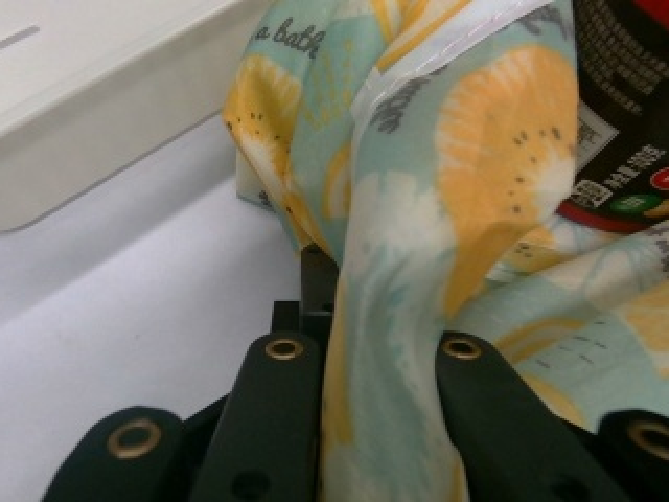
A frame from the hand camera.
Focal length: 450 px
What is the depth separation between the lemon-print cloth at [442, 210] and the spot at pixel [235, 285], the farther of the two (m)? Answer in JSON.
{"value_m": 0.058}
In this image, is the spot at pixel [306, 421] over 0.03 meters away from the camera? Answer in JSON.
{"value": true}
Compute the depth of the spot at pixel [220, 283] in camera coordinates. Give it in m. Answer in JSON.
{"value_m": 0.121}
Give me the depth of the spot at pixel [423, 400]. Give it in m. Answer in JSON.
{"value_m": 0.064}
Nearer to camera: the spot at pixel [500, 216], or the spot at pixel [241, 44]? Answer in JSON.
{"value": "spot at pixel [500, 216]"}
